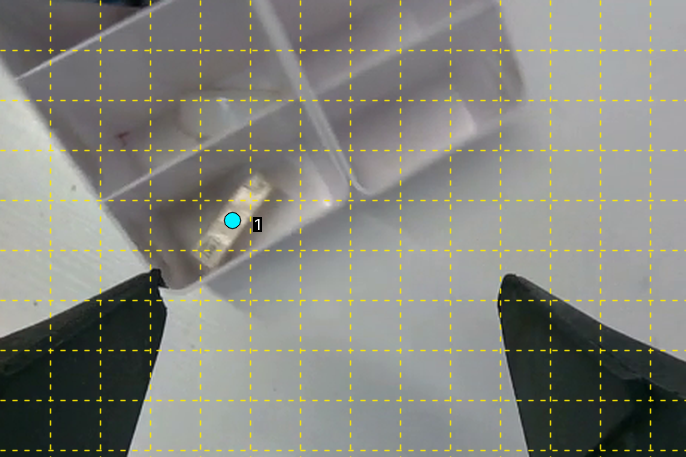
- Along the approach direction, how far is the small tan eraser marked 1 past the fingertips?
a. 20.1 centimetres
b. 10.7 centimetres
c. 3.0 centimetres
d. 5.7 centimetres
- b.
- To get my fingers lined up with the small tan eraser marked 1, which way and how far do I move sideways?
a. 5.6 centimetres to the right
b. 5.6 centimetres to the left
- b.
